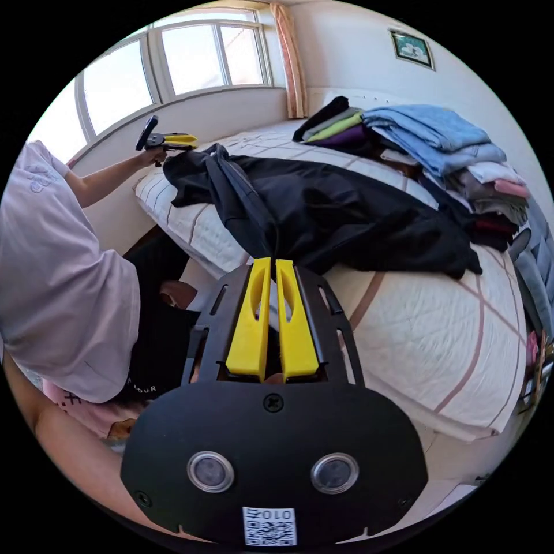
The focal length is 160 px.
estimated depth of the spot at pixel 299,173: 335 millimetres.
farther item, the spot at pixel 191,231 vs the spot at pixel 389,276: The spot at pixel 191,231.
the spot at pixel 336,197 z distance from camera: 251 millimetres.
